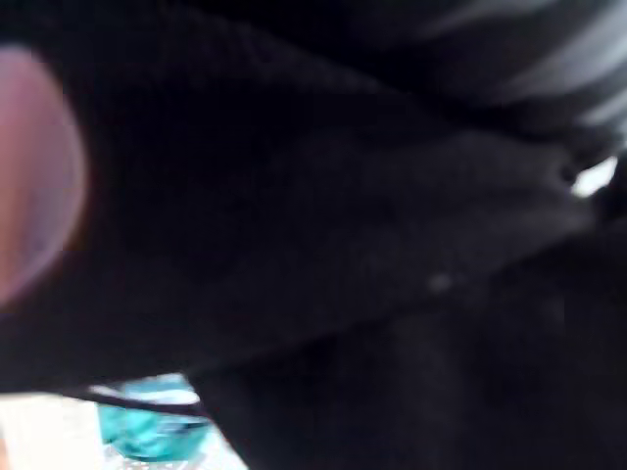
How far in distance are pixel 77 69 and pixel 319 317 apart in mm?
54

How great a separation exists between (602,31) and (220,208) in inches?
2.60

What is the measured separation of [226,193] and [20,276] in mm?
35

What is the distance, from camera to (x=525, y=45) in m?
0.044

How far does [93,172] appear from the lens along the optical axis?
0.047 m

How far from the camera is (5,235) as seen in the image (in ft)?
0.152

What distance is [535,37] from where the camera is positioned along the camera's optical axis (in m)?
0.043

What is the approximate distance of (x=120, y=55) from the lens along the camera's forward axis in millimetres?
46

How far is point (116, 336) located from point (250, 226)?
0.090ft

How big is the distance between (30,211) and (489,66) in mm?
75

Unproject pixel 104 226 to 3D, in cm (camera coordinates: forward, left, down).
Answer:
(4.8, 3.5, -0.3)

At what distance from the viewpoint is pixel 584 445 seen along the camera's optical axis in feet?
0.145

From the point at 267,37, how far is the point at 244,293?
0.135ft

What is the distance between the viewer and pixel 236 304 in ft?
0.160

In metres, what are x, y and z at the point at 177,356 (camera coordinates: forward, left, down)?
(0.047, 0.023, 0.018)

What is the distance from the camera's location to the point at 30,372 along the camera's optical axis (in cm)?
4.6

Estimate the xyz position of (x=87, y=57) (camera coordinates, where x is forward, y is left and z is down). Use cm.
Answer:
(4.5, 3.6, -2.9)

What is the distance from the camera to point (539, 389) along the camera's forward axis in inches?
1.80
